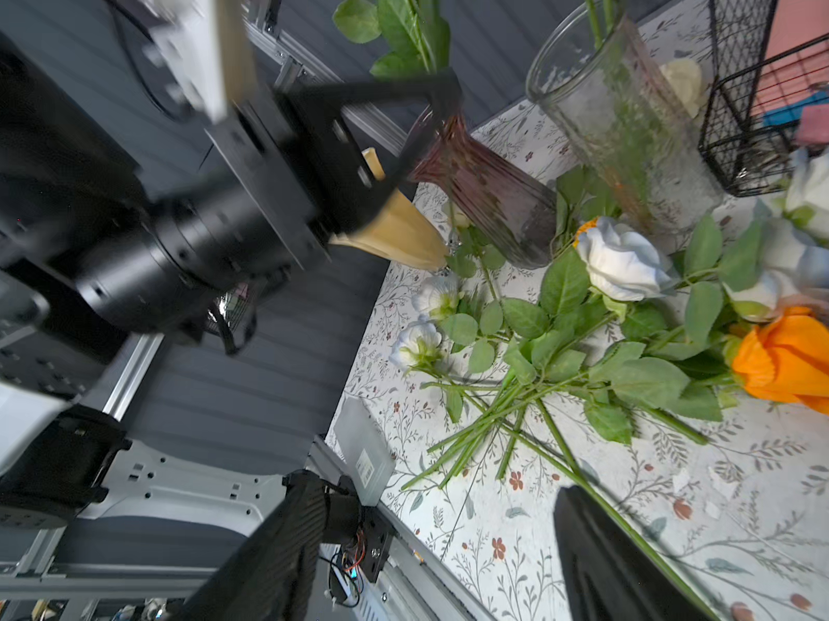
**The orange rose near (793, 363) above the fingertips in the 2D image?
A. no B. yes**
B. yes

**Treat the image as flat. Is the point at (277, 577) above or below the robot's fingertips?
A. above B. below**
B. below

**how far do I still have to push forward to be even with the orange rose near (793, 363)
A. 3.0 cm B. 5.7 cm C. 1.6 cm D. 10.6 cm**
D. 10.6 cm

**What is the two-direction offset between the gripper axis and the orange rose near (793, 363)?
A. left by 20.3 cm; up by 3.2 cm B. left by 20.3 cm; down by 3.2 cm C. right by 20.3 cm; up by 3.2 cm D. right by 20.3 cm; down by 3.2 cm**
D. right by 20.3 cm; down by 3.2 cm

